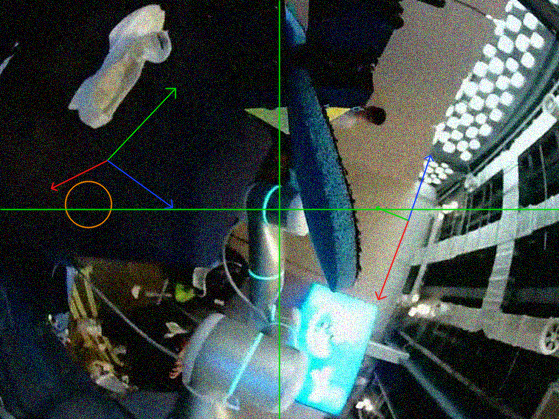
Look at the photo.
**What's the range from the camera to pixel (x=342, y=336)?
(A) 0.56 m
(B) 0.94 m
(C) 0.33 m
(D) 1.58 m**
D

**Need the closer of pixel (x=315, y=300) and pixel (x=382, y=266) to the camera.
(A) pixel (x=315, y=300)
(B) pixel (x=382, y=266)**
A

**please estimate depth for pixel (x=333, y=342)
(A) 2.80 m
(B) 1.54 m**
B

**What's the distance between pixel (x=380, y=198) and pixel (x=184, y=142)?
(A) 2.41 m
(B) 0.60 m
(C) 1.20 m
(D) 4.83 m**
A

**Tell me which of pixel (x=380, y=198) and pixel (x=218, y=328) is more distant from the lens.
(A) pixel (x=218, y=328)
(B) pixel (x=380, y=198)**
B

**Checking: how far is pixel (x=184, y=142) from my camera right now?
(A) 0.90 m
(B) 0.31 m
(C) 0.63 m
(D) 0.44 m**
C

